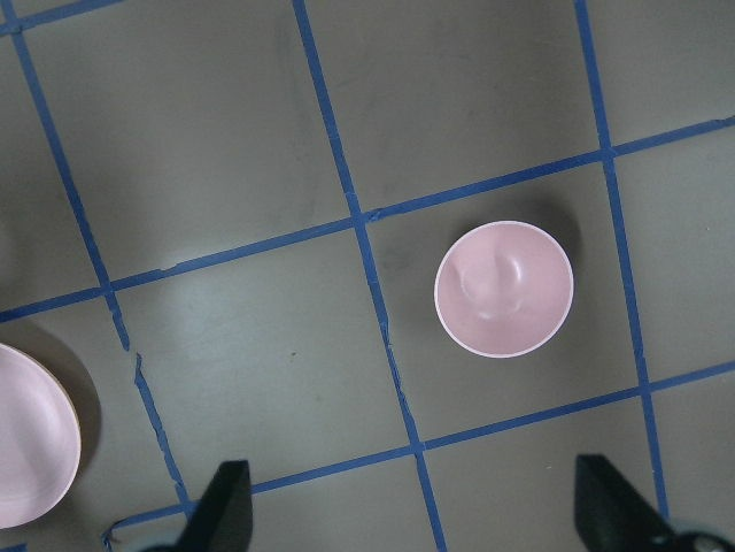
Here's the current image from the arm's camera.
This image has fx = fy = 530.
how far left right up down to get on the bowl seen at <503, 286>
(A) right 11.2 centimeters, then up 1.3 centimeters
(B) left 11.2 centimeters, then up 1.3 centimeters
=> (A)
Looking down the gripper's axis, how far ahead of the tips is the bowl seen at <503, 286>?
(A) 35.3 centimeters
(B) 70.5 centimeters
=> (A)
